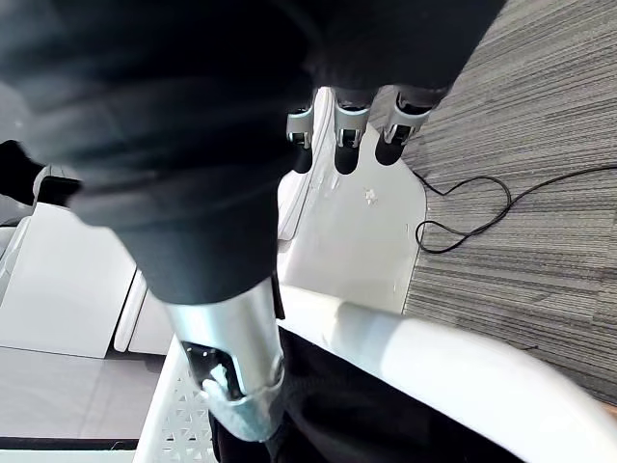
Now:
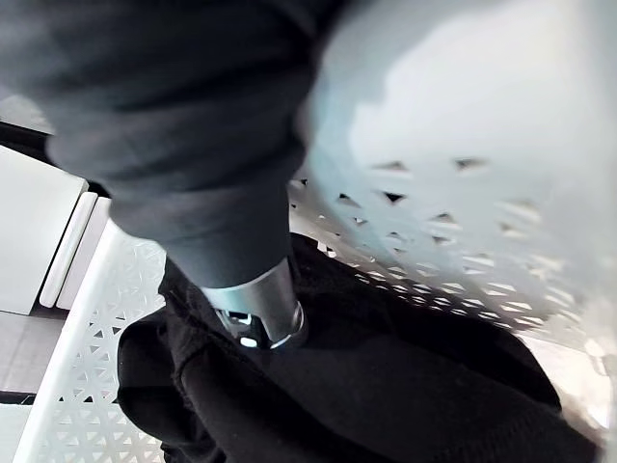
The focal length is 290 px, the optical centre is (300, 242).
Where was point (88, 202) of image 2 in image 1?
hidden
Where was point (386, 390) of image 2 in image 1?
out of view
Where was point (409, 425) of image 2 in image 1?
out of view
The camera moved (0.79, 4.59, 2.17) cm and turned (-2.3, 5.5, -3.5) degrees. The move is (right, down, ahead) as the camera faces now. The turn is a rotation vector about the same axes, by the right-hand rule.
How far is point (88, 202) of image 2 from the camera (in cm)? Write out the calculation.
Same point in image 1: hidden, so can't triangulate
Depth ≈ 42.5 cm
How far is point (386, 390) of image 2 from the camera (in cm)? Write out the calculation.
Same point in image 1: out of view, so can't triangulate
Depth ≈ 8.9 cm
